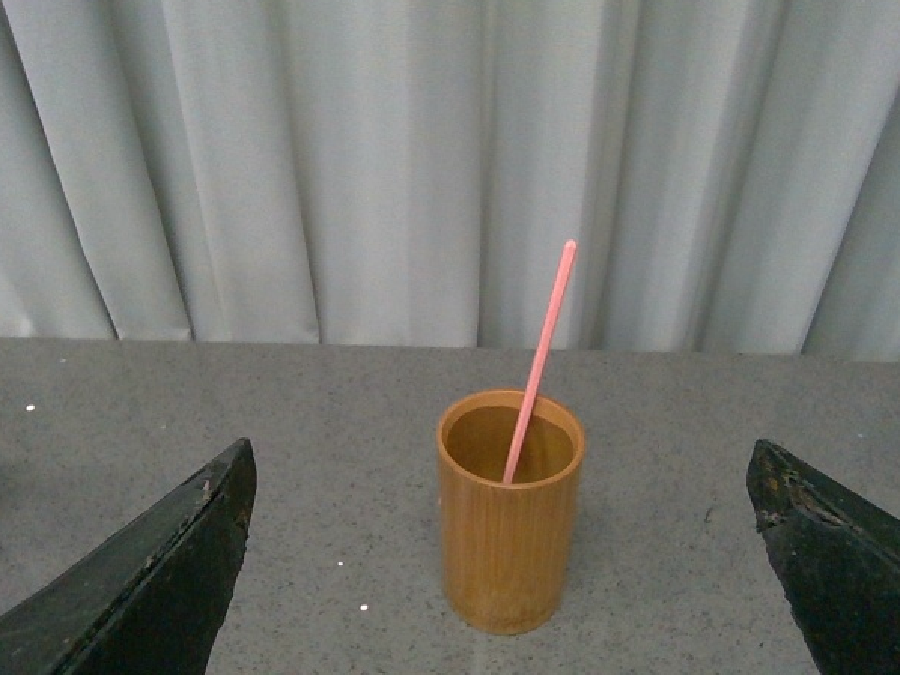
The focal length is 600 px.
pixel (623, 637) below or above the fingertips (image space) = below
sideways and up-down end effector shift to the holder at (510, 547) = right by 1.2in; down by 8.0in
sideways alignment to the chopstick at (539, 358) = right by 1.9in
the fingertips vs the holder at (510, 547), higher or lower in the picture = higher
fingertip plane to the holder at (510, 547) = 5.7in
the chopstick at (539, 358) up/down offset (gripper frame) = down by 5.1in
